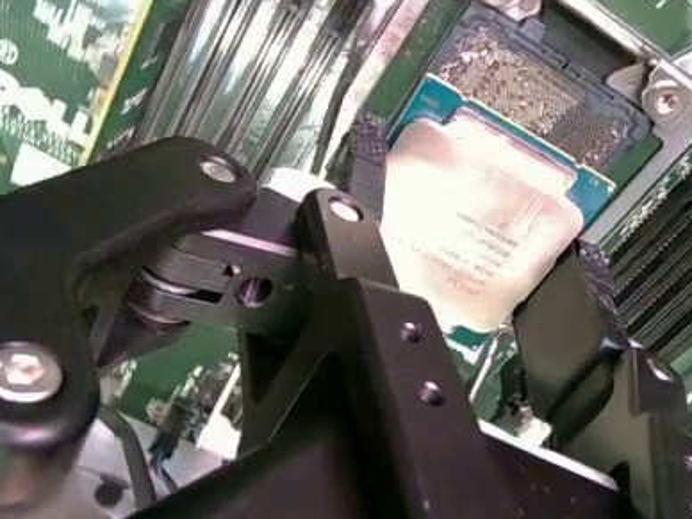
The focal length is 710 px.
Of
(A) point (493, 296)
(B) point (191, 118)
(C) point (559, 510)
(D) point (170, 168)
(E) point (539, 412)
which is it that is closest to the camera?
(C) point (559, 510)

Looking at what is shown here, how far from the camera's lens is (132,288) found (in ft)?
0.328

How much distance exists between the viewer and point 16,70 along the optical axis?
176mm

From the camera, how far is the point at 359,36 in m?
0.159

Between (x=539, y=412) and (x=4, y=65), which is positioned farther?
(x=4, y=65)

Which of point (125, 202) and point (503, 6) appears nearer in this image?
point (125, 202)

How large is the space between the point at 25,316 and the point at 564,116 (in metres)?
0.128

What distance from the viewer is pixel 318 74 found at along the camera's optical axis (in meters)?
0.165

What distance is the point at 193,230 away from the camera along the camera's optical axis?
0.098 m

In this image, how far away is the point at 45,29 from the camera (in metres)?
0.170

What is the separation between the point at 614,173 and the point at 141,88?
112mm

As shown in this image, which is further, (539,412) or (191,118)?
(191,118)

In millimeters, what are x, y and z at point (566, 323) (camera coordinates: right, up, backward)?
(44, -13, -137)

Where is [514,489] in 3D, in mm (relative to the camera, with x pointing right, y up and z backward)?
(19, -27, -80)

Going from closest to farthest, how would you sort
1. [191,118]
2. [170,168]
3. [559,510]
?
[559,510] → [170,168] → [191,118]

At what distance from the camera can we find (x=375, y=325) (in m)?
0.083

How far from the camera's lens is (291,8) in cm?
15.7

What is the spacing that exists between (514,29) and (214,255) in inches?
3.51

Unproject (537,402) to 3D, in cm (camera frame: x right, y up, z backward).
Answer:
(3.7, -2.8, -13.4)

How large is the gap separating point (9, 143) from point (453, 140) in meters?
0.118

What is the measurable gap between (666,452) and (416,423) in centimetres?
4.0

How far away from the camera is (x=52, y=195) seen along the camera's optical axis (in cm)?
8.6

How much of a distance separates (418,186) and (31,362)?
8.9 centimetres
